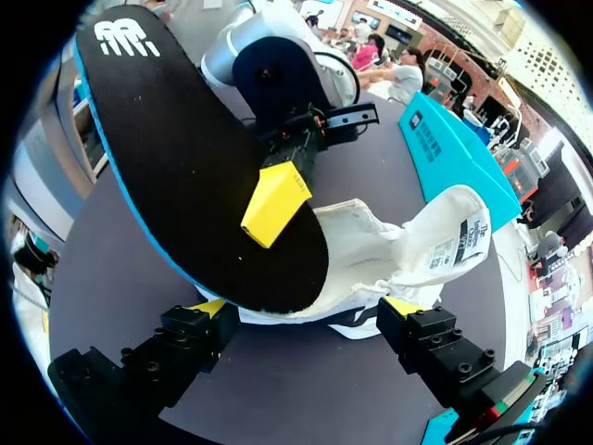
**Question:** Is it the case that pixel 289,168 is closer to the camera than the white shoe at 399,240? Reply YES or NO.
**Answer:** YES

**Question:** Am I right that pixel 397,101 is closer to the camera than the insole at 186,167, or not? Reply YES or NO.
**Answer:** NO

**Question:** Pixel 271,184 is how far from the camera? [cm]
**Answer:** Around 9.1 centimeters

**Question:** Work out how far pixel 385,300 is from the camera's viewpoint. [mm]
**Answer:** Around 99 millimeters

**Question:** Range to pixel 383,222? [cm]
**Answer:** Around 29.3 centimeters

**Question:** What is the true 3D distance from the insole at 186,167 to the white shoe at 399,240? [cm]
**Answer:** Around 15.4 centimeters

